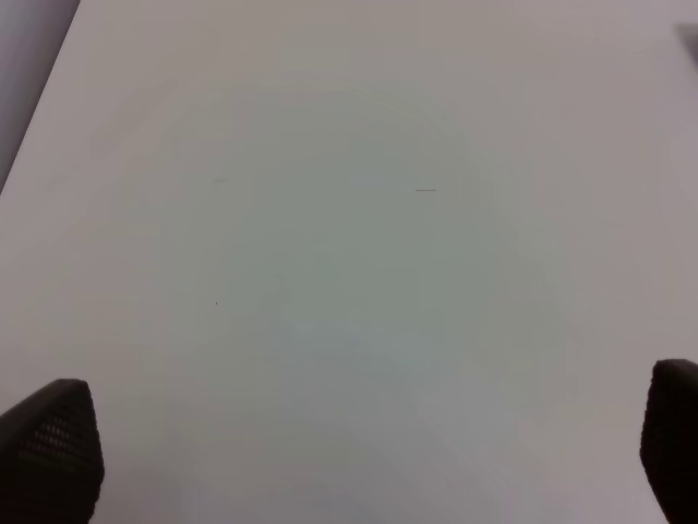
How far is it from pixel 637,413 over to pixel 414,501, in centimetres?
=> 13.3
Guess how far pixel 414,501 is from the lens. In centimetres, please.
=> 34.8
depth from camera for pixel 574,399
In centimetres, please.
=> 37.6
